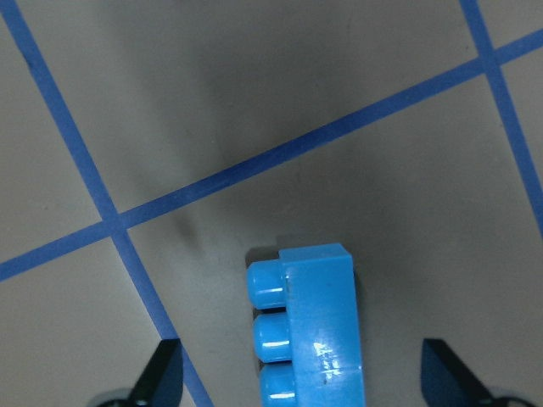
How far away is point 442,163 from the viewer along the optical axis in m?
0.210

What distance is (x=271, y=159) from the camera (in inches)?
8.10

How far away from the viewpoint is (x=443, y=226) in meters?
0.214

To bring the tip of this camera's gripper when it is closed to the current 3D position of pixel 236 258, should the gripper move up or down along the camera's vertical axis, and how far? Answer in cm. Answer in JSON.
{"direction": "up", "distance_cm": 2.9}

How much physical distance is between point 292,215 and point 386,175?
5.5 centimetres

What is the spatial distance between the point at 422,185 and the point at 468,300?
2.83 inches

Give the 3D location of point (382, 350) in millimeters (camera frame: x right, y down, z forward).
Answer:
(60, 84, 221)

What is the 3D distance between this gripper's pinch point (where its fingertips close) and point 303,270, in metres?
0.035

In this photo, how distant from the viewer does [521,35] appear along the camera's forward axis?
0.204 m

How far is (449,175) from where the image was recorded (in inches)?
8.31

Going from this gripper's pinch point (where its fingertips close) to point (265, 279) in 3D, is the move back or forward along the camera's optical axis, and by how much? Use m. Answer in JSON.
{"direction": "forward", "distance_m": 0.032}

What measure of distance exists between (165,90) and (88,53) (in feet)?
0.134

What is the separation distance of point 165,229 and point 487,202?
6.87 inches

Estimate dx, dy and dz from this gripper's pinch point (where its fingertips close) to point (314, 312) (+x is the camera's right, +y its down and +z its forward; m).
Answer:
(0.007, -0.007, 0.024)

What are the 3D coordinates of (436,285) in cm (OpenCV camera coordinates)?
(9.0, 4.6, 21.8)

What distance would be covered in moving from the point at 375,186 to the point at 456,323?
0.303ft

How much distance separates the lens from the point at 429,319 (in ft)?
0.724

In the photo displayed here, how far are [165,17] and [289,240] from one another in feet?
0.423

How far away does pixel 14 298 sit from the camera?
0.206 meters

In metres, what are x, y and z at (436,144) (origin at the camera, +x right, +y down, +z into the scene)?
(0.086, -0.031, 0.208)

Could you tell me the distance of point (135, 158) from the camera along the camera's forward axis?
201 millimetres

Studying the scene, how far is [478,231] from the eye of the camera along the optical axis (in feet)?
0.709
